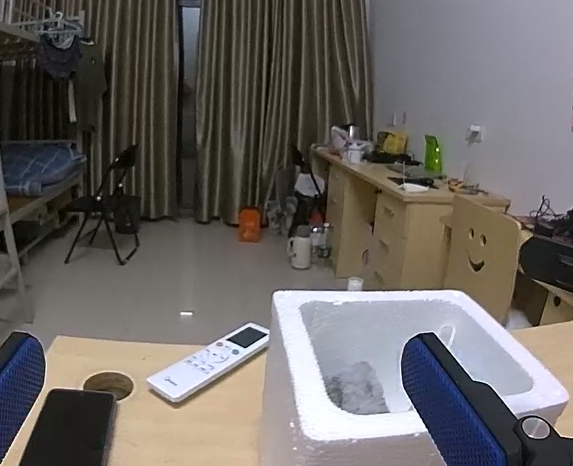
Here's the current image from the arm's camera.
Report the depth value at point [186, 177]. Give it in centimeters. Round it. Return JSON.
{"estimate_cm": 373}
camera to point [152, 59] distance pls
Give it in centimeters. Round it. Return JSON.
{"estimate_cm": 323}
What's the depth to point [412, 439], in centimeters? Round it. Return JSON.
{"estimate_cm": 19}
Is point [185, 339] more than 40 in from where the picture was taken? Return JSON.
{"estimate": true}
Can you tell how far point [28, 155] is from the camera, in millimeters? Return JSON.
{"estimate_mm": 2813}
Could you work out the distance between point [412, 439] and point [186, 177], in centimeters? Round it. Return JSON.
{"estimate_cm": 372}
